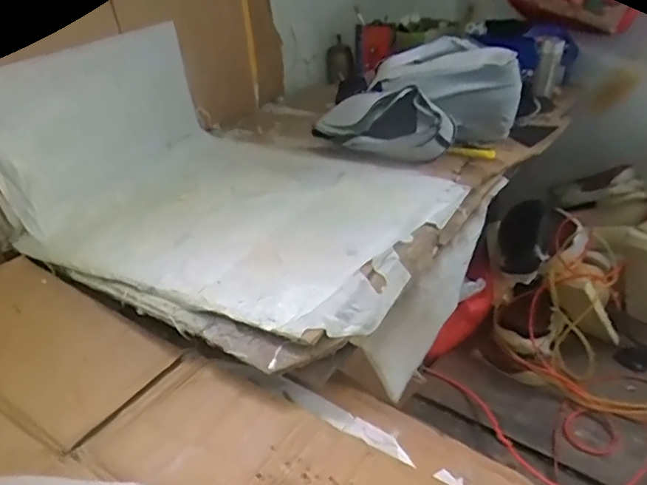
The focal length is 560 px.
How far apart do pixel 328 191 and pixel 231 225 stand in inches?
8.83

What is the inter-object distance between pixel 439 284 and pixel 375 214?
0.582 feet

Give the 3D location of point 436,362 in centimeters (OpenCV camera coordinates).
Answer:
(36.3, 38.7, 179.2)

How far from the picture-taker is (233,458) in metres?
0.754

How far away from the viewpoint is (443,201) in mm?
1132

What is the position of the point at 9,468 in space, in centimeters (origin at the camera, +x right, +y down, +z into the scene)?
(-41.3, 29.8, 73.3)

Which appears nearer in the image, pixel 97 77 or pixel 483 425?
pixel 97 77

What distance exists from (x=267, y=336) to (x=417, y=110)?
656 millimetres

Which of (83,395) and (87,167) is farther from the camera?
(87,167)

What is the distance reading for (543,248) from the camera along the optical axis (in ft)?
5.237

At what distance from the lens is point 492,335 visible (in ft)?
5.498

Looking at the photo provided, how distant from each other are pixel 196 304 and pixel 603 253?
4.398ft

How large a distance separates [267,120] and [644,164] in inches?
45.27

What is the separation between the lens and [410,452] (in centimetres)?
76.8

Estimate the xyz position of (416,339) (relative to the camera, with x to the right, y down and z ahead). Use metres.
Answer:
(0.160, 0.167, 0.957)

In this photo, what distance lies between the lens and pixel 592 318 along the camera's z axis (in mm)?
1681

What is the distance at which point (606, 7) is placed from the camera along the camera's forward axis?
1479 mm

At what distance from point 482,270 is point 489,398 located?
38.0 cm

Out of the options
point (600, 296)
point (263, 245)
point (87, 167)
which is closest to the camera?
point (263, 245)

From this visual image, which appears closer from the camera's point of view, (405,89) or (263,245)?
(263,245)

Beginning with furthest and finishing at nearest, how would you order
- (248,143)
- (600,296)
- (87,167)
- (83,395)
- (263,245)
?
(600,296)
(248,143)
(87,167)
(263,245)
(83,395)

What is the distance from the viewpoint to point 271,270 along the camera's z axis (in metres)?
0.961

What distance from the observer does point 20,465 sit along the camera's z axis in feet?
2.411
